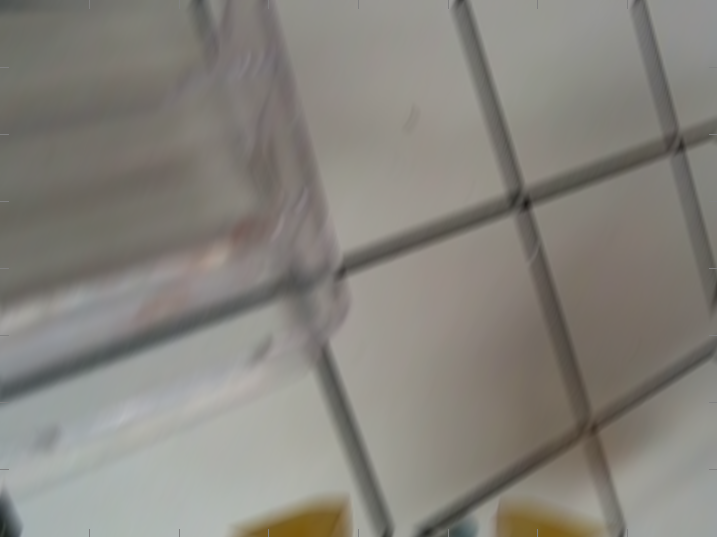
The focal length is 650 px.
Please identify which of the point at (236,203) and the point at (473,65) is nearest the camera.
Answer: point at (236,203)
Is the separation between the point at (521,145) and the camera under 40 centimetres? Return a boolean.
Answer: True
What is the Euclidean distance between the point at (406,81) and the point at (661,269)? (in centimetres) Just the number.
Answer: 14.8
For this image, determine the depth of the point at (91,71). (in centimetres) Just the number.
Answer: 19.6
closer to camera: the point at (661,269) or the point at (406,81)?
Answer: point at (406,81)
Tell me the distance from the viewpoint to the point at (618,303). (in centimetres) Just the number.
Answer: 27.7
